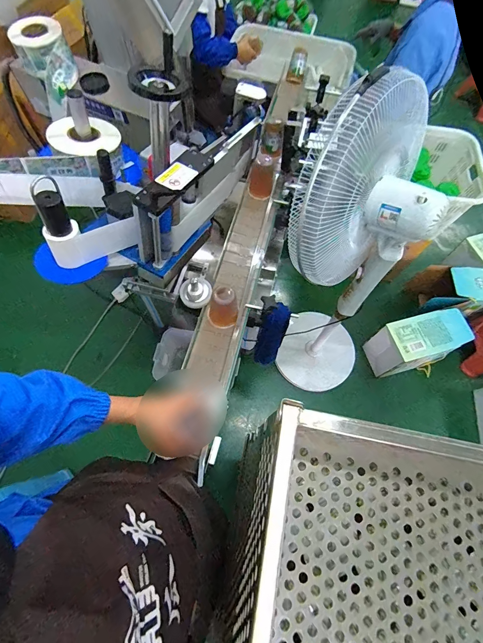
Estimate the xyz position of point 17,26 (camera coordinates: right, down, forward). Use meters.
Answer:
(-0.745, -0.981, 1.028)

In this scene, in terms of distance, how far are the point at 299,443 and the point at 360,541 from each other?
0.506ft

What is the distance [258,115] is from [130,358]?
1.251 meters

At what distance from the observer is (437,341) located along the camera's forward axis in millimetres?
1418

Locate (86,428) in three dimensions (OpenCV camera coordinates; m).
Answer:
(-0.235, 0.161, 0.468)

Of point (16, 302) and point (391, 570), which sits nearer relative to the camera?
point (391, 570)

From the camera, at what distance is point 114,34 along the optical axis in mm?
1336

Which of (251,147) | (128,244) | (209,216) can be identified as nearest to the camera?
(128,244)

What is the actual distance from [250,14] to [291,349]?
233.0 cm

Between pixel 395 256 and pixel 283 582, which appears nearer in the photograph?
pixel 283 582

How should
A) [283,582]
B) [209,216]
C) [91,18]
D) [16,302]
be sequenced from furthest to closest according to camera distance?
[16,302]
[91,18]
[209,216]
[283,582]

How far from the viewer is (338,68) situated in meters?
1.534

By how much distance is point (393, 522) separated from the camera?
0.462m

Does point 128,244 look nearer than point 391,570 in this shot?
No

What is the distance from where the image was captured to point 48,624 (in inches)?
8.27

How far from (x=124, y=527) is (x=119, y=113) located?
1.200 m

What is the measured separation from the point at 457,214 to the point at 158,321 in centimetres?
146.6

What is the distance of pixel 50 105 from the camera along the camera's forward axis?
3.703 feet

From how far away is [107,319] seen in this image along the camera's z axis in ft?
5.581

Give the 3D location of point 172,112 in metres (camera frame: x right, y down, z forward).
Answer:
(-0.231, -0.703, 1.039)

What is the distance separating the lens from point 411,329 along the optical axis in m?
1.439

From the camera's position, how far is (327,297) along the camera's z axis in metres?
1.875

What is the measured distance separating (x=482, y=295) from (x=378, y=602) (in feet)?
5.458
